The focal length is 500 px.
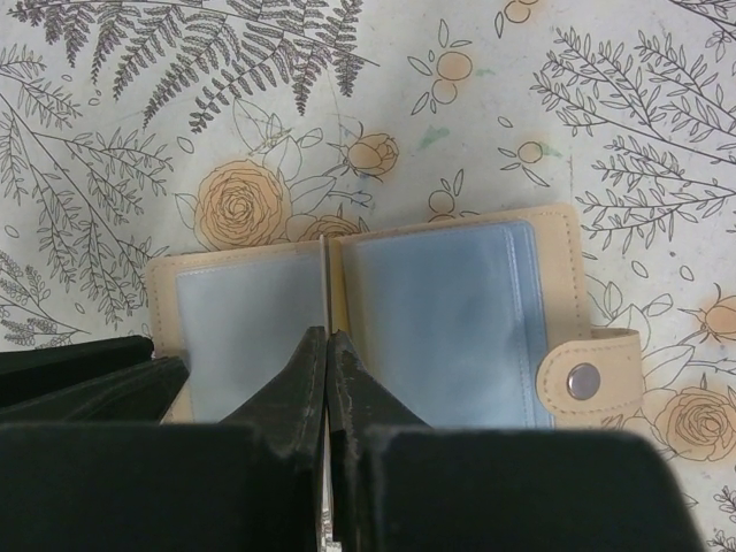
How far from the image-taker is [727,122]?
181 millimetres

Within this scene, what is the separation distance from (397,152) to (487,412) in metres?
0.100

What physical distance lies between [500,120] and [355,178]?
5.8 cm

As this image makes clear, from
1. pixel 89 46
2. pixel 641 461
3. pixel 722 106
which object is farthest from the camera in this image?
pixel 89 46

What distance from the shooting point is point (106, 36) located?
202 mm

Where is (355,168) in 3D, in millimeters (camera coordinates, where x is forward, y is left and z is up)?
(193, 5, 42)

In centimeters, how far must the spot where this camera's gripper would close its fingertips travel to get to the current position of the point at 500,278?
6.1

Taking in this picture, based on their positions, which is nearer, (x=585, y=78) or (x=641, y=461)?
(x=641, y=461)

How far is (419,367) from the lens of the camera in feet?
0.557

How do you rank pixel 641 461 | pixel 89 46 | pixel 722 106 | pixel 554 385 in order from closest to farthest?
pixel 641 461 → pixel 554 385 → pixel 722 106 → pixel 89 46

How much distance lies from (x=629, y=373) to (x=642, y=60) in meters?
0.110

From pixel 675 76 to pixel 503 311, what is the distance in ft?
0.344

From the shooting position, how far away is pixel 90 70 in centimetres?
20.3

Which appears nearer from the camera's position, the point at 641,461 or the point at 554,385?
the point at 641,461

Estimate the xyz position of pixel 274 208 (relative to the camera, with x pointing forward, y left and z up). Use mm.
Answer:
(196, 38, 27)

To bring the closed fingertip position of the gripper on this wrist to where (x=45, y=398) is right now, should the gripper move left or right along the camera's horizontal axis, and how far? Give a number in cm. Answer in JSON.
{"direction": "left", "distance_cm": 7.4}

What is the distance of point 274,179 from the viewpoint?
0.196 m

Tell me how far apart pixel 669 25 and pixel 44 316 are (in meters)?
0.271

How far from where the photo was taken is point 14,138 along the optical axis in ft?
0.677

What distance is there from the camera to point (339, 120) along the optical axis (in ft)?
0.635

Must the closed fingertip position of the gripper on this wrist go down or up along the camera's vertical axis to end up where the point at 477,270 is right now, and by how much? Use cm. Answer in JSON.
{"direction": "up", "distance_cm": 2.2}

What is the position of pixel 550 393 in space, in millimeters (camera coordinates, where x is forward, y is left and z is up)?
(157, -56, -36)

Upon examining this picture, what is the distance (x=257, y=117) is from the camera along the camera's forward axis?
196 millimetres

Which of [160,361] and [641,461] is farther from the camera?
[160,361]

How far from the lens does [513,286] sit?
6.54 inches

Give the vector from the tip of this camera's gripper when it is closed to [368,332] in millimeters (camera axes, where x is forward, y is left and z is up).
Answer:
(25, -12, 0)

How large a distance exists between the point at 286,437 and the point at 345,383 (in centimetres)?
2.8
